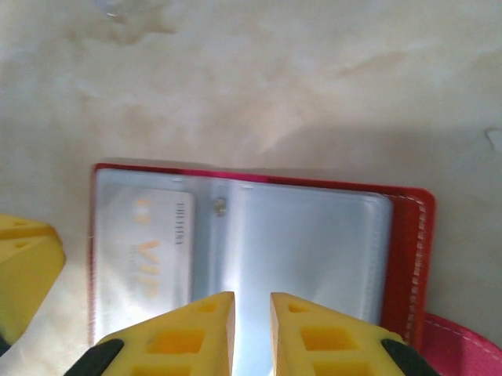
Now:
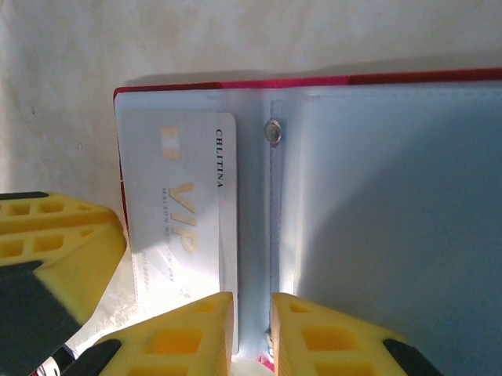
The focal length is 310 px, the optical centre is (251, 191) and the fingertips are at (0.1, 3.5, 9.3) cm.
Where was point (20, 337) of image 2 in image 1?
out of view
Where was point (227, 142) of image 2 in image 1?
[187, 213]
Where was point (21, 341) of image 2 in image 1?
out of view
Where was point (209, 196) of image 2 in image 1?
[171, 251]
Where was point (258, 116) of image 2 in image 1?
[208, 196]
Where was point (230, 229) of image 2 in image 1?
[184, 278]
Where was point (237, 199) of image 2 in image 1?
[193, 254]
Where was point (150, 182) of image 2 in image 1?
[121, 240]
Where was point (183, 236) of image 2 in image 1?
[146, 284]
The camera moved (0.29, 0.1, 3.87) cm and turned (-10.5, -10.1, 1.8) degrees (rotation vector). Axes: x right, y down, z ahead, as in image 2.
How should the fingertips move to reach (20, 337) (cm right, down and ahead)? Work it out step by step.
Match in image 1: out of view, so can't triangulate
Depth ≈ 11.3 cm
Right of the camera = (x - centre x) * depth / focal length = (20 - 251) * 11.3 / 310 = -8.4 cm
Down from the camera = (y - centre y) * depth / focal length = (337 - 191) * 11.3 / 310 = 5.3 cm
Offset = (right, down, depth) - fingertips = (-8.4, 5.3, 11.3) - (0.1, 3.5, 9.3) = (-8.5, 1.8, 2.0) cm
If I closed now, would that point be between the fingertips? no
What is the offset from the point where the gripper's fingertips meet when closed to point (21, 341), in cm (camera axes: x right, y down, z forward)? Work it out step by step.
Match in image 1: out of view, so can't triangulate
Depth ≈ 11.4 cm
Right of the camera ≈ -8.6 cm
Down from the camera ≈ 5.6 cm
Offset = (right, down, depth) - fingertips = (-8.6, 5.6, 11.4) - (0.1, 3.5, 9.3) = (-8.7, 2.1, 2.1) cm
If I closed now, would that point be between the fingertips? no
